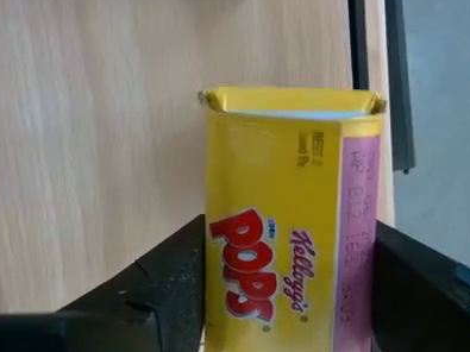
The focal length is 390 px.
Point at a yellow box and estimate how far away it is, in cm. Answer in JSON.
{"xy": [287, 259], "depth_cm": 8.2}
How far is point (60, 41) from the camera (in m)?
0.183
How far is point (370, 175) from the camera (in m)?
0.082
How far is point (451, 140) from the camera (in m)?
1.182
